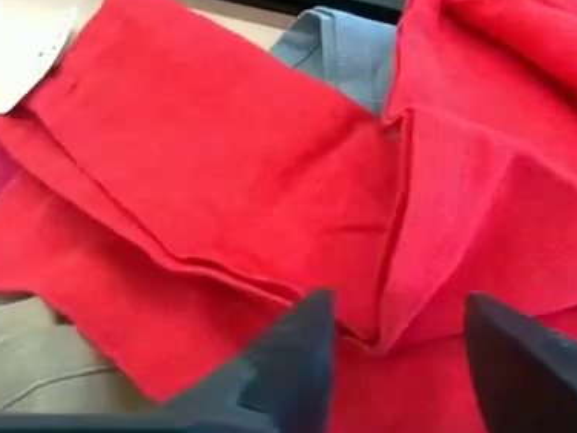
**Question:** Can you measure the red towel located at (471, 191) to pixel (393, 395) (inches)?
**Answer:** about 2.1 in

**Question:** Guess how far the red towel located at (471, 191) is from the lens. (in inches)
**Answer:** about 4.7 in

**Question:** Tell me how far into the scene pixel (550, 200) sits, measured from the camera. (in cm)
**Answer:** about 11.8 cm

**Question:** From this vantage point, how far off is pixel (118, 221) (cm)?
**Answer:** about 17.6 cm

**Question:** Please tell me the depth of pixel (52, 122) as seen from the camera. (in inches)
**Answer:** about 8.2 in

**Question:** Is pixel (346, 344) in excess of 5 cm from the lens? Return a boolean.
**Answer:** true

